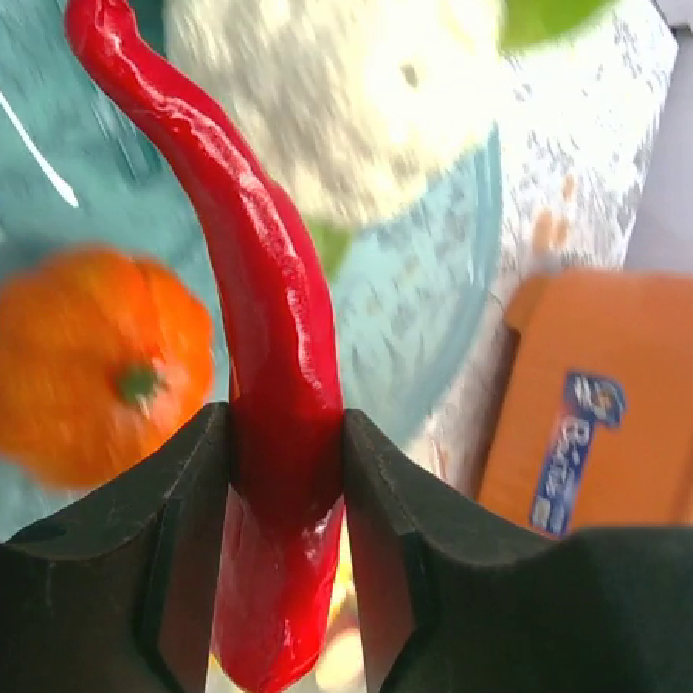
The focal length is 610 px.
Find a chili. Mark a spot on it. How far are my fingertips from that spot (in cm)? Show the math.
Where the fingertips would meet: pixel (284, 420), depth: about 14.9 cm
Chili: pixel (273, 324), depth: about 12.9 cm
Ahead = object depth - fingertip depth = 12.9 - 14.9 = -2.0 cm
Right of the fingertips: about -0.2 cm
Down from the fingertips: about -2.3 cm
Total distance = sqrt(ahead^2 + right^2 + down^2) = sqrt((-2.0)^2 + (-0.2)^2 + (-2.3)^2) = 3.1 cm
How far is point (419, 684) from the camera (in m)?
0.070
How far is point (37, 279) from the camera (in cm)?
17.6
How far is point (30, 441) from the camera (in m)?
0.169
